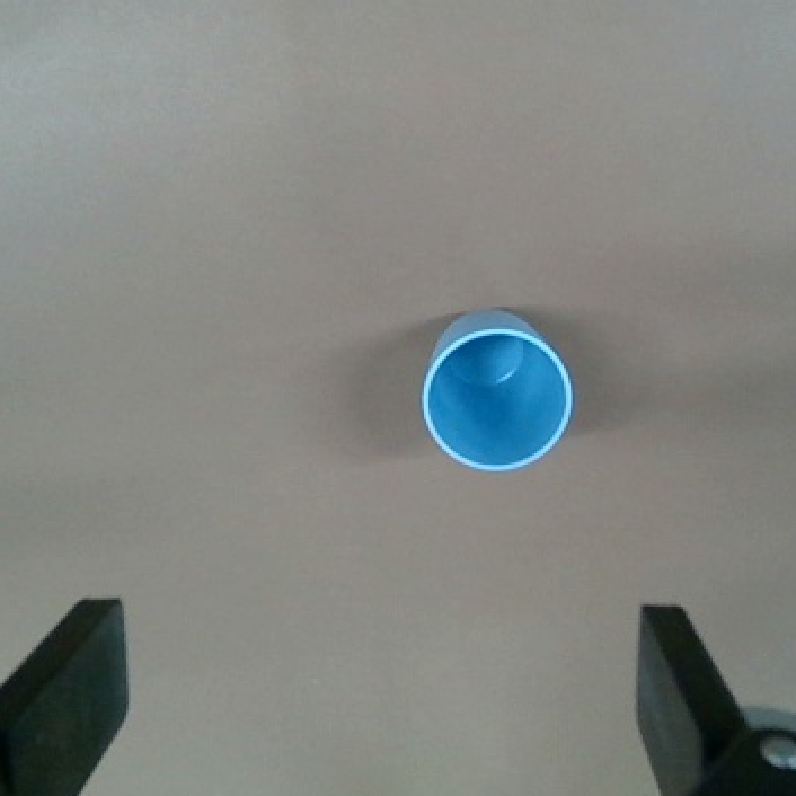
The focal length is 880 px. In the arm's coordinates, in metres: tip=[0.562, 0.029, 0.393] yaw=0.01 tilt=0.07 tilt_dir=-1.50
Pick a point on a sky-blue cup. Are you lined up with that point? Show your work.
Sky-blue cup: pixel (499, 384)
Where the gripper would land: (421, 288)
Error right in the image ~ 0.048 m
Error up in the image ~ -0.061 m
Image right, in the arm's axes = (cos(yaw), sin(yaw)) = (cos(0.01), sin(0.01)) = (1.000, 0.010)
Image up, in the arm's axes = (-sin(yaw), cos(yaw)) = (-0.010, 1.000)
Move = error right * image right + error up * image up = 0.048 * (1.000, 0.010) + (-0.061) * (-0.010, 1.000) = (0.049, -0.061) m
Goal = tip + move = (0.562, 0.029) + (0.049, -0.061) = (0.611, -0.032) m
Distance to move = sqrt(0.049**2 + (-0.061)**2) = 0.078 m
Lined up (within 0.02 m)? 0.078 >= 0.02, so no
